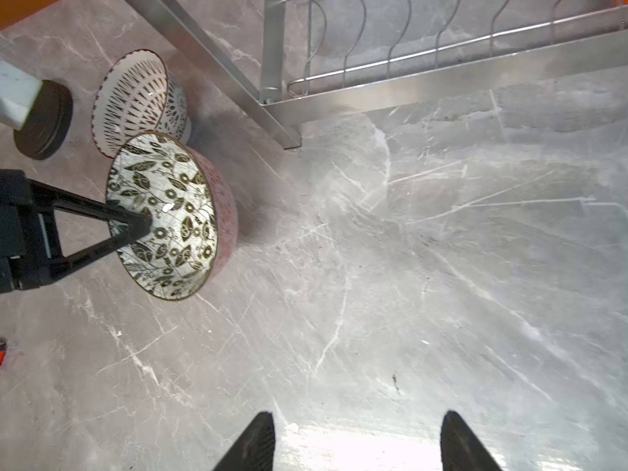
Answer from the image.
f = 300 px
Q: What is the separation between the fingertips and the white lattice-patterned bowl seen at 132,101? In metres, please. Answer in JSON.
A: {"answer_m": 0.429}
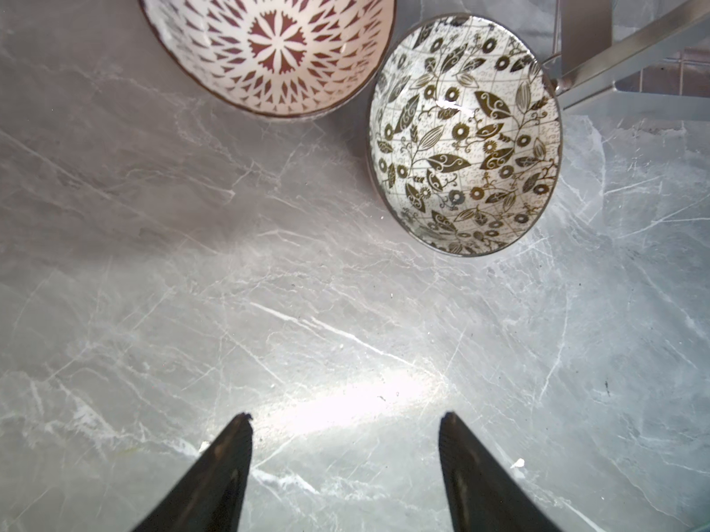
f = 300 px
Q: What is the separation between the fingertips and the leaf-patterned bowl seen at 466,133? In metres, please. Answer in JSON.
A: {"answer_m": 0.192}
